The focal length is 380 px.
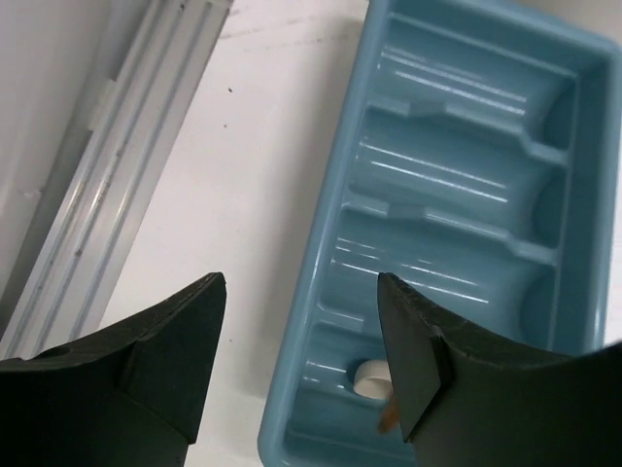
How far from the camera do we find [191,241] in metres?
0.42

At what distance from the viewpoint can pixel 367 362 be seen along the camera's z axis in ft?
1.31

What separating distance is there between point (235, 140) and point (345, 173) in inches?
6.16

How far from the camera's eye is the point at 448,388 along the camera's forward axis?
7.1 centimetres

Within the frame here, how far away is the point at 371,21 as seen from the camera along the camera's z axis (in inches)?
15.54

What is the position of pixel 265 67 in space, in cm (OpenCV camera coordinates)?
(-5.9, -21.2, 46.8)

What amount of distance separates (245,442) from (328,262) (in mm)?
204

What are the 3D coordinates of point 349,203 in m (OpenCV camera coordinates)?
(0.037, -0.037, 0.397)

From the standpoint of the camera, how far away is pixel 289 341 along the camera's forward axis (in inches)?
12.94

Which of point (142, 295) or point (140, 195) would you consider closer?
point (142, 295)

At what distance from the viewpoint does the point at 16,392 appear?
4.7cm

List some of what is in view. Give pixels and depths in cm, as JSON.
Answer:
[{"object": "metal rail", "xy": [127, 165], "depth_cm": 44.3}, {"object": "tray", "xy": [457, 175], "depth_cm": 45.9}]

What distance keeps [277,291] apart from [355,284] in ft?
0.28

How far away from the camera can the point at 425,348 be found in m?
0.08

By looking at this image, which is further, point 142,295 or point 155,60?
point 155,60

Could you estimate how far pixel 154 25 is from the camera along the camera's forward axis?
1.609 ft
